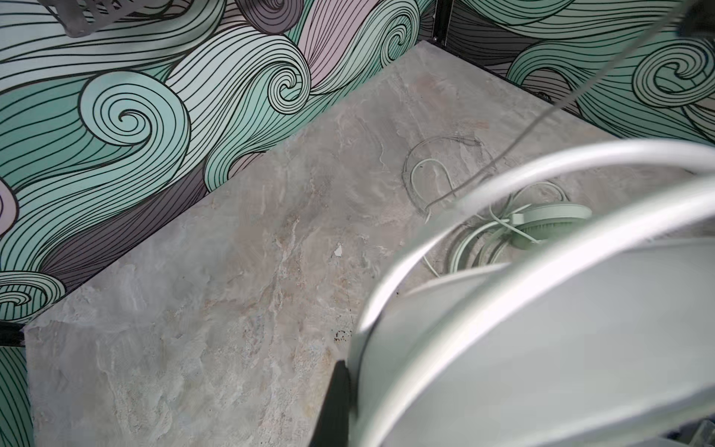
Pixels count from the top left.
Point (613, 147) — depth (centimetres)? 6.2 cm
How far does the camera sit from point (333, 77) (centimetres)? 62.9 cm
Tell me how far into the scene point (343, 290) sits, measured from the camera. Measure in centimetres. 44.2 cm
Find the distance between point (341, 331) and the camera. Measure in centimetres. 41.4 cm
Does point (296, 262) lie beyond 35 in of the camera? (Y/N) N
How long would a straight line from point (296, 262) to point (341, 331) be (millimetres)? 146 mm
